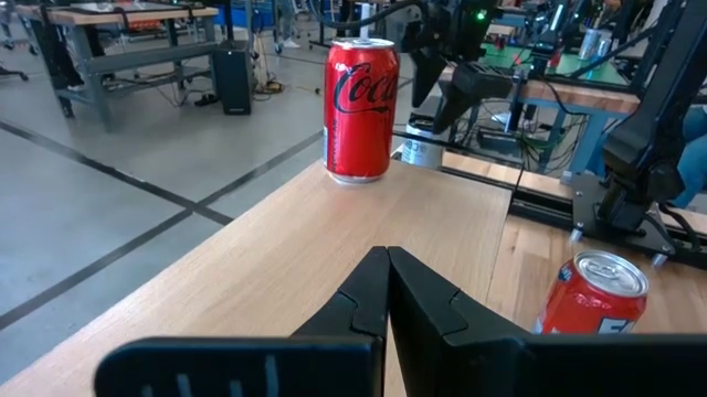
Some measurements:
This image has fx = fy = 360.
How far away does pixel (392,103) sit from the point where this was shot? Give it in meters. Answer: 0.283
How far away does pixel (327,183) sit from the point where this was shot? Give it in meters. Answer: 0.345
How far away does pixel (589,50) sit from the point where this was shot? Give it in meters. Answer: 1.814
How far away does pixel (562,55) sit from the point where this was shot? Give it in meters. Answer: 1.777
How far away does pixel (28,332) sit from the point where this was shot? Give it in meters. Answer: 1.307
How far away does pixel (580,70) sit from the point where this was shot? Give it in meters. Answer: 1.479
